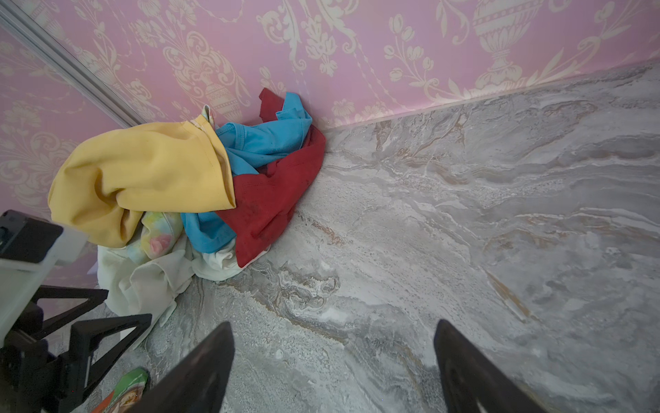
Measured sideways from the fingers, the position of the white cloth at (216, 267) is 18.8 cm left.
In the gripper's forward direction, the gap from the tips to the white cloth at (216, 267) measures 23.9 cm.
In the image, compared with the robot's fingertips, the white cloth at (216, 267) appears higher.
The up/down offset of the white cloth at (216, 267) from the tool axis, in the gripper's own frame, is 17.9 cm down.
